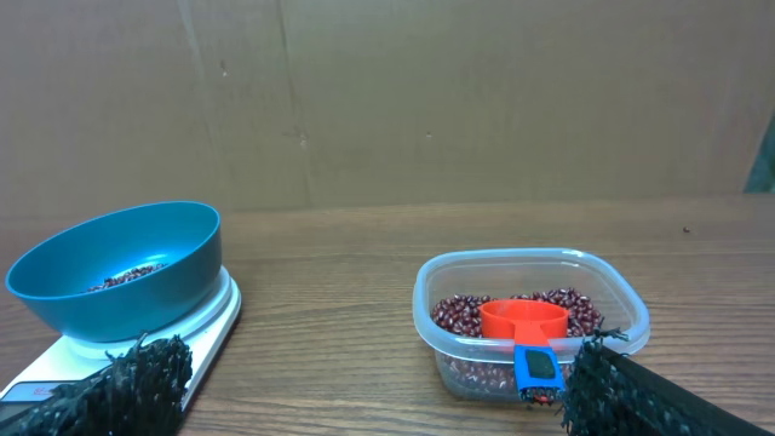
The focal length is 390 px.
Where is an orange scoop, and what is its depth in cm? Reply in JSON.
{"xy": [537, 326], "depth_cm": 26.0}
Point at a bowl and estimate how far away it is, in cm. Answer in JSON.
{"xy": [165, 234], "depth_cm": 43.0}
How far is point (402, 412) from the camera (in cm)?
29.2
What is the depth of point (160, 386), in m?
0.083
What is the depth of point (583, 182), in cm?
59.2
